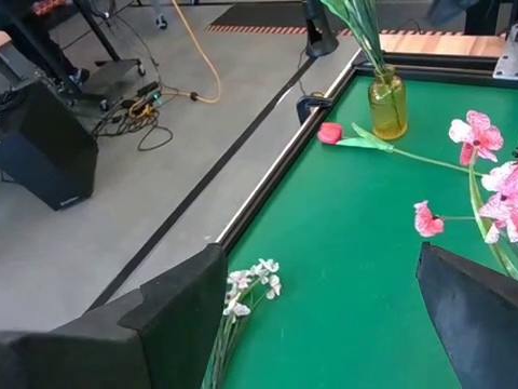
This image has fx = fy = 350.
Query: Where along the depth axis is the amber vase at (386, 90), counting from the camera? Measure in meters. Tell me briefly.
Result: Looking through the camera, the amber vase at (386, 90) is about 0.583 m away.
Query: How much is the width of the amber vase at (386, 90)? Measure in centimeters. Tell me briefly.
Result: The breadth of the amber vase at (386, 90) is about 6.0 cm.
